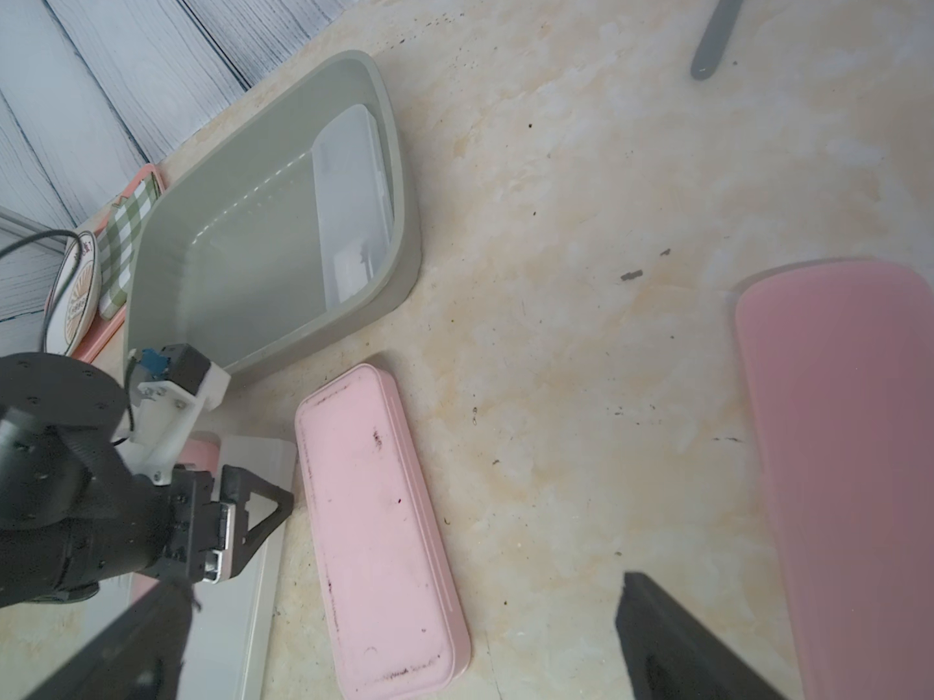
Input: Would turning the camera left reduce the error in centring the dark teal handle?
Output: No
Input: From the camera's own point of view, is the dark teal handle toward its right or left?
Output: Right
